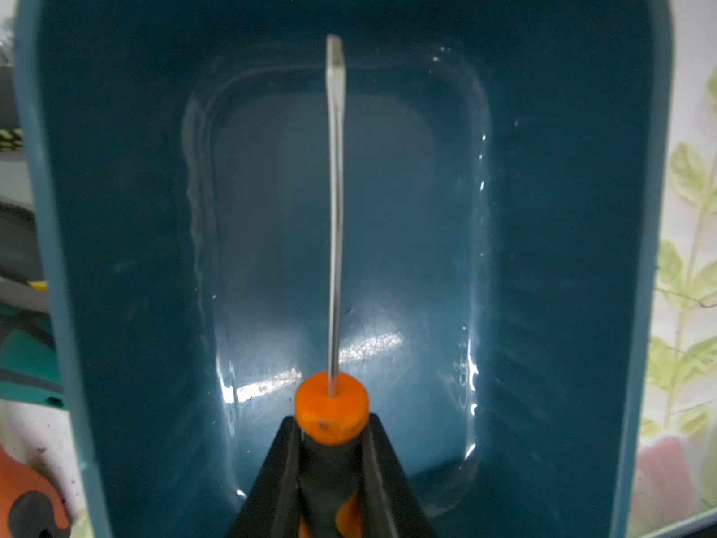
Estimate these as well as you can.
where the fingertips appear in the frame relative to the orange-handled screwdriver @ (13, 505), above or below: Above
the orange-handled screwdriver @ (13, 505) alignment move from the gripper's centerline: Left: 6 in / down: 3 in
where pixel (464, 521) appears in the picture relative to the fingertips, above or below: Below
